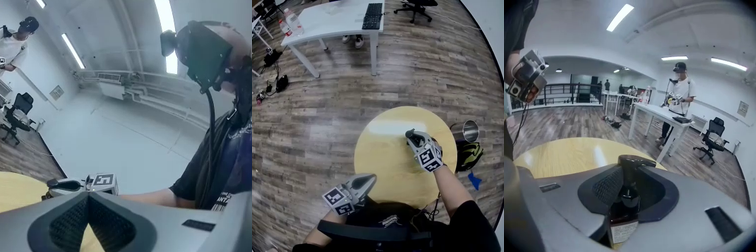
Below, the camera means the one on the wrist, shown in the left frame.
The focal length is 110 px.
The distance from the camera to point (44, 150) is 2.83 m.
The vector from point (44, 150) to point (6, 185) has a length of 3.60 m.
Point (47, 102) lies at roughly 3.85 m from the camera.
